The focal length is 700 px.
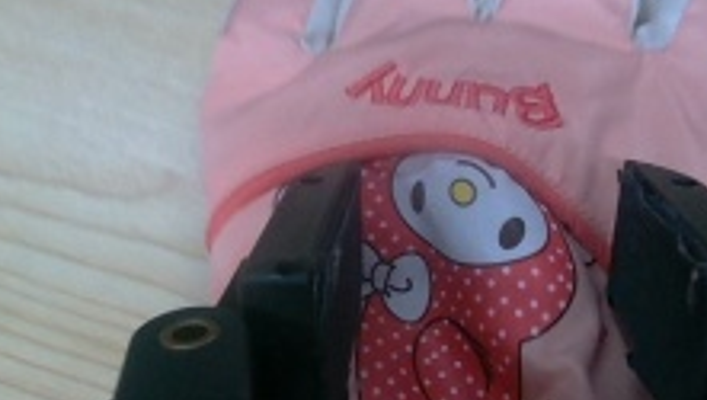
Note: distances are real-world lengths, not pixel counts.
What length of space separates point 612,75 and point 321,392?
6.6 cm

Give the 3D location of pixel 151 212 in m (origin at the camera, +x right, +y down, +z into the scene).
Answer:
(-0.041, 0.003, 0.148)

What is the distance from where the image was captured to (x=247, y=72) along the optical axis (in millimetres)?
125

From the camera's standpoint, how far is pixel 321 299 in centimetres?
7.4

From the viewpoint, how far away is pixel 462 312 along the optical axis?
9.8cm

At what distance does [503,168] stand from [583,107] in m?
0.02

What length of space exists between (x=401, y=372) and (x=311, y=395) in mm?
18

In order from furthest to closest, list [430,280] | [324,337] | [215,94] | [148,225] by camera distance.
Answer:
[148,225] → [215,94] → [430,280] → [324,337]

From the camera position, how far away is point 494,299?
0.317ft

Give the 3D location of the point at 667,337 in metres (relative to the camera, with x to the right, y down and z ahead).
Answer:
(0.035, 0.015, 0.075)

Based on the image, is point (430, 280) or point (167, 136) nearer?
point (430, 280)

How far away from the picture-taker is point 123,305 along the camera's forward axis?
14.2cm

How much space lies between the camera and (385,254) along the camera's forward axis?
0.303ft

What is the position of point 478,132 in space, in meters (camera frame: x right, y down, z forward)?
(0.019, -0.010, 0.102)

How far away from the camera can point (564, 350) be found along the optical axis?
8.7 cm

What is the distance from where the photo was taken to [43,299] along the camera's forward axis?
143 millimetres

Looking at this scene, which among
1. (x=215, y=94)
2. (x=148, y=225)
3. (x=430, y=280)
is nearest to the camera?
(x=430, y=280)

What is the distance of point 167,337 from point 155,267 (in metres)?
0.08

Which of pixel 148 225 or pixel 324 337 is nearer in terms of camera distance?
pixel 324 337

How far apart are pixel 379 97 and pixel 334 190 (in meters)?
0.03

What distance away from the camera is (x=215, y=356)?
0.07 meters

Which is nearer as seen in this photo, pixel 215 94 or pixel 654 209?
pixel 654 209
